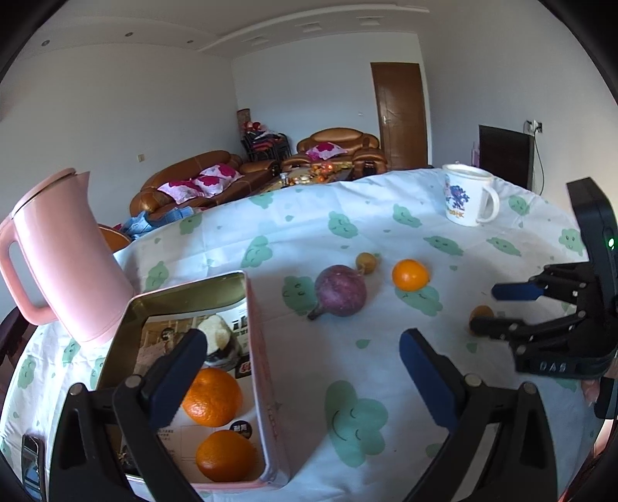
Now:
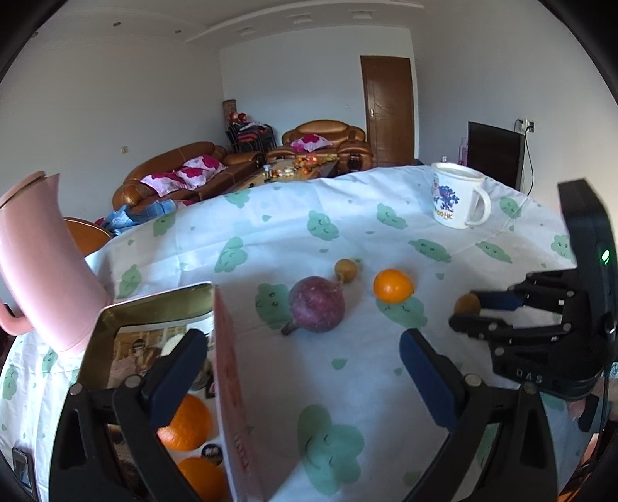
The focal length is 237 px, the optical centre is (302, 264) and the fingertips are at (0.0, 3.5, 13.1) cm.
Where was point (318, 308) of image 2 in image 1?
[343, 291]
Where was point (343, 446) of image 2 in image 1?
[368, 419]
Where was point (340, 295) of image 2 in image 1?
[362, 282]
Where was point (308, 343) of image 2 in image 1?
[333, 326]
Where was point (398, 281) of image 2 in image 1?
[415, 270]
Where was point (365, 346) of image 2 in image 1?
[387, 328]
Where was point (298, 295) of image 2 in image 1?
[325, 280]
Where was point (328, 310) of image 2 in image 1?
[353, 293]
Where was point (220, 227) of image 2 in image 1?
[246, 226]
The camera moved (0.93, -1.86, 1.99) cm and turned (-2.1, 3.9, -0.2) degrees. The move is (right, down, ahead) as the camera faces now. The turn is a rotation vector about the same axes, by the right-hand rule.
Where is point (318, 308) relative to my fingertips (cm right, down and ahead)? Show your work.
In image 1: (343, 291)
Lens distortion: small
Corrected for the turn = (343, 291) rotated by (2.1, -3.9, 0.2) degrees = (326, 282)
Shift in y = 282 - 308 = -26 px
Pixels from centre = 282 - 264 = 18 px
Depth = (focal length · move down - pixels from centre · move ahead) / shift = (237 · (-1.86) - 18 · 1.99) / (-26) = (-440.82 - 35.82) / (-26) = -476.64 / (-26) = 18.3 cm
Right of the camera = (x - centre x) · depth / focal length = (318 - 302) · 18.3 / 237 = 1.2 cm
Down from the camera = (y - centre y) · depth / focal length = (308 - 264) · 18.3 / 237 = 3.4 cm
Offset = (right, down, depth) - fingertips = (1.2, 3.4, 18.3) - (0.0, 3.5, 13.1) = (1.2, -0.1, 5.2) cm
Would closing now pinch that exact spot? no
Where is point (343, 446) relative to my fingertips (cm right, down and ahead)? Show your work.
In image 1: (368, 419)
Lens distortion: too large to triangulate
Depth ≈ 12.3 cm
Right of the camera ≈ 2.8 cm
Down from the camera ≈ 12.4 cm
Offset = (right, down, depth) - fingertips = (2.8, 12.4, 12.3) - (0.0, 3.5, 13.1) = (2.8, 8.9, -0.8) cm
Would closing now pinch that exact spot? no
